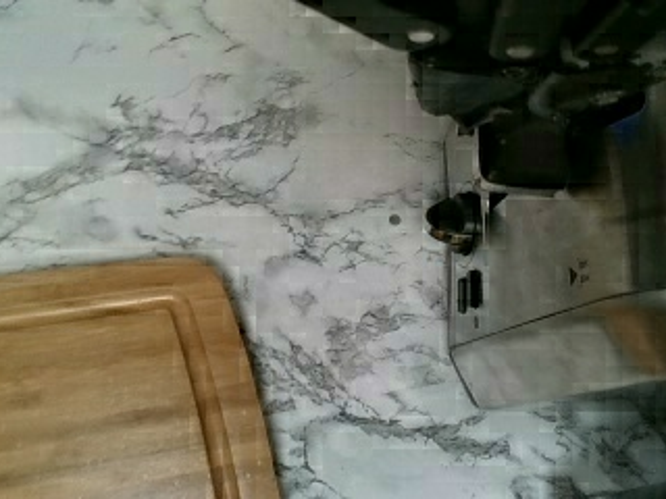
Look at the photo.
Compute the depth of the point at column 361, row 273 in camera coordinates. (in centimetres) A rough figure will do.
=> 33 centimetres.
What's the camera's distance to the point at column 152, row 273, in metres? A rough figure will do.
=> 0.30 metres.
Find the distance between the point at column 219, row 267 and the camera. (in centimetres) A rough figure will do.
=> 32 centimetres.
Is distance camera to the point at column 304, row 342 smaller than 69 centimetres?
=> Yes.
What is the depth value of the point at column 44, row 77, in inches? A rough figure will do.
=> 13 inches.
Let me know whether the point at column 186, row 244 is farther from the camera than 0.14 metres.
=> Yes.
